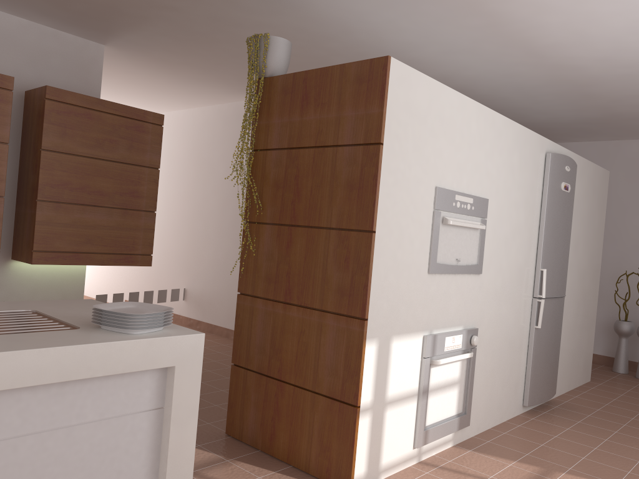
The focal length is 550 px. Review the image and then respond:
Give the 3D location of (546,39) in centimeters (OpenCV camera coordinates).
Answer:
(141, -124, 344)

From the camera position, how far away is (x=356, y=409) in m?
2.51

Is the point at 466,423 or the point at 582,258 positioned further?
the point at 582,258

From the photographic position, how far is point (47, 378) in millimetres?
1499

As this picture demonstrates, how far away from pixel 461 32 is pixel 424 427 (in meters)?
2.37

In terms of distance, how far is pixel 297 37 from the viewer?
12.4 feet

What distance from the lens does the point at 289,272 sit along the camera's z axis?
9.31 feet

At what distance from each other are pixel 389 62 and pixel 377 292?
1.05 meters

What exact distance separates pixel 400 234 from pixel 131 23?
2492mm

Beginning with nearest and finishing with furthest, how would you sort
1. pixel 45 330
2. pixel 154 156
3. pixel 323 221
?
1. pixel 45 330
2. pixel 323 221
3. pixel 154 156

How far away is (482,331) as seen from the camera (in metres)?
3.42

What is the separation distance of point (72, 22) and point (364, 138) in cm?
257

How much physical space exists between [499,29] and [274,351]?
7.62ft

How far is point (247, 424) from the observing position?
9.82 feet

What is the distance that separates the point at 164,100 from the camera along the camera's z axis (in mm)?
6149

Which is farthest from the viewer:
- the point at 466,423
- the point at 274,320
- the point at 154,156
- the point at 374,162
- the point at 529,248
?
the point at 154,156

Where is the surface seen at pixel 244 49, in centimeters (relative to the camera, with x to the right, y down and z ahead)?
(-56, -142, 414)

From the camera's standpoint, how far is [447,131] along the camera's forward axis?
115 inches

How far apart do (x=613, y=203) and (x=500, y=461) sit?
13.7 feet

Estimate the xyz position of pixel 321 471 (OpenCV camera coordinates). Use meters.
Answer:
(0.01, 1.10, 2.63)

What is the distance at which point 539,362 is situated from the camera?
4.05m

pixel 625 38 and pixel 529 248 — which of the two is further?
pixel 529 248
